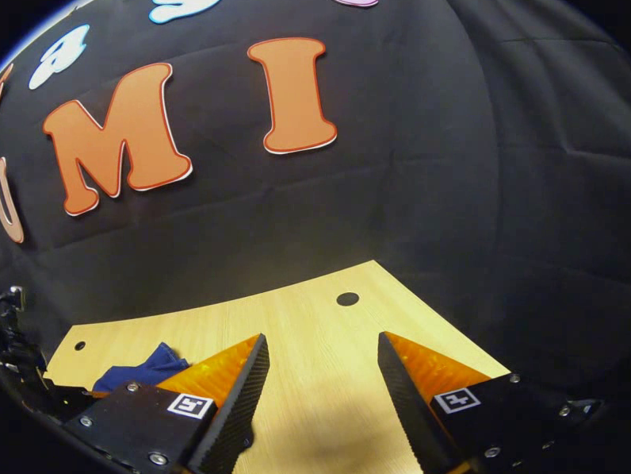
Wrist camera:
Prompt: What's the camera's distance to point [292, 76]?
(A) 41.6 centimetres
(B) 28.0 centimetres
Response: A

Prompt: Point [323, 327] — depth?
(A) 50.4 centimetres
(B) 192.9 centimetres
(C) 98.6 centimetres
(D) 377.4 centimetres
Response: A

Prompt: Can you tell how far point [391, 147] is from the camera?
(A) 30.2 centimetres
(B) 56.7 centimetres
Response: B

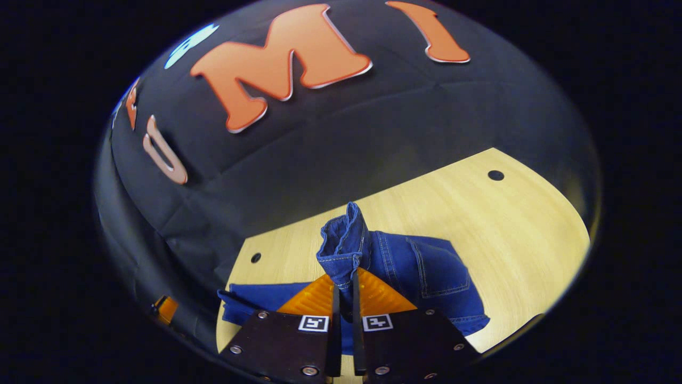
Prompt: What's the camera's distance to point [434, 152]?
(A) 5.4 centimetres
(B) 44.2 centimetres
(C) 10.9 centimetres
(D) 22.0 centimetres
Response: B

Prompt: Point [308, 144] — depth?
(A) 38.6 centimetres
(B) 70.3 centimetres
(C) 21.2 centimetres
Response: A

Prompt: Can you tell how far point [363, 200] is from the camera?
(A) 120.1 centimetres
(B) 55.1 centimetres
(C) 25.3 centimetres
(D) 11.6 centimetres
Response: B

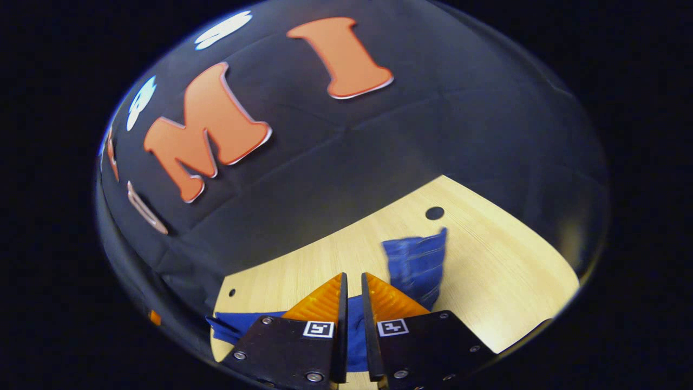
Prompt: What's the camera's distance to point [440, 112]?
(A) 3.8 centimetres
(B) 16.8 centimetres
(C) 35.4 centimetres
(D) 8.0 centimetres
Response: C

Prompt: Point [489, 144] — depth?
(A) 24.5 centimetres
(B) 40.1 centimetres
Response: B

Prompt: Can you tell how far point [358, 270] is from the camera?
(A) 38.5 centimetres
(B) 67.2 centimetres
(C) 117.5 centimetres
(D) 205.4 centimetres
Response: A

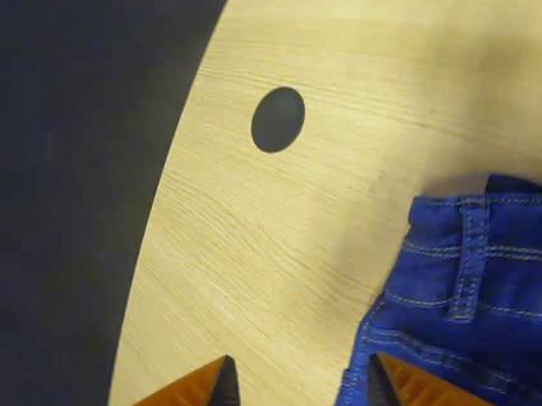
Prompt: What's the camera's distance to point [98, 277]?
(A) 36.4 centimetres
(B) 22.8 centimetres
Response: A

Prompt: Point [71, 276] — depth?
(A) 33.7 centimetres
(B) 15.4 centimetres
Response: A

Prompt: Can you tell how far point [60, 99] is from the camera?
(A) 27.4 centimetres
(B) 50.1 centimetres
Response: A

